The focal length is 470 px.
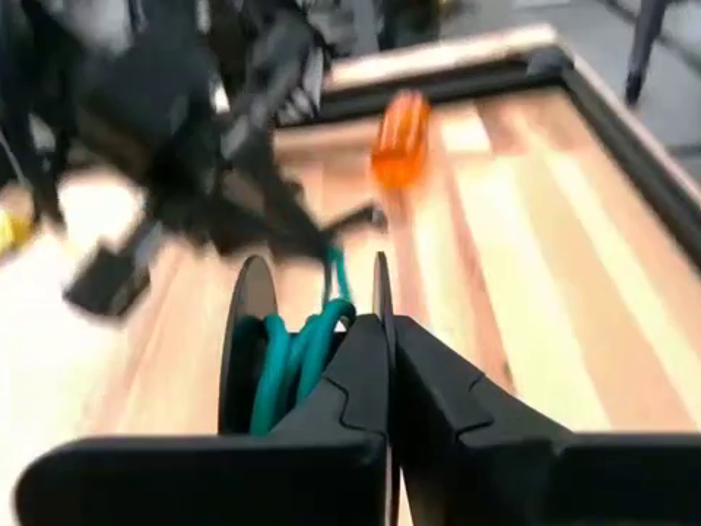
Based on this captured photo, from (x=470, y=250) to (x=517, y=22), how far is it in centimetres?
286.6

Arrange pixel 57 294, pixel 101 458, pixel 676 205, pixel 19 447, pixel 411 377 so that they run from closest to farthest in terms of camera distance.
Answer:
pixel 101 458 → pixel 411 377 → pixel 19 447 → pixel 676 205 → pixel 57 294

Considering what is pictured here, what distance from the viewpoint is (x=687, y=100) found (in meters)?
1.899

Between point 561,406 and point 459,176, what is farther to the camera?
point 459,176

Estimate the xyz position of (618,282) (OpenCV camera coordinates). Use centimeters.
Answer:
(19.0, 1.4, 34.0)

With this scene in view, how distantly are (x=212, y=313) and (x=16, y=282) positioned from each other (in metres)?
0.244

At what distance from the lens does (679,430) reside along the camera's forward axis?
26.2cm

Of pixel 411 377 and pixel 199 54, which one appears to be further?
pixel 199 54

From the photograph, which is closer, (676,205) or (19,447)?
(19,447)

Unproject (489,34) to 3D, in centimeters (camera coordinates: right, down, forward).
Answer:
(79.3, -130.2, 269.7)

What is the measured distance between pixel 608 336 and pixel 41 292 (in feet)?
1.609

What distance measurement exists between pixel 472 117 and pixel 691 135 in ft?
5.418

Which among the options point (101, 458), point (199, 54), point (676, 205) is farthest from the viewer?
point (676, 205)

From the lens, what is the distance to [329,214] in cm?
45.6

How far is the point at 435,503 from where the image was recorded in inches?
2.72

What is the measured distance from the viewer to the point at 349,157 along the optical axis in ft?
1.706

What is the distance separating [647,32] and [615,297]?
6.185 feet

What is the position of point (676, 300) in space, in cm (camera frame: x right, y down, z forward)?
(21.8, 2.5, 32.1)

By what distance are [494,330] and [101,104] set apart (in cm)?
27.0

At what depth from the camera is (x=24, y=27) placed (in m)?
0.195

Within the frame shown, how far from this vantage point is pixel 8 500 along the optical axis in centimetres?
30.1

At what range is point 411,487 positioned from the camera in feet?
0.271

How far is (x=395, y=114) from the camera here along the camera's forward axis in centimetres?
48.0
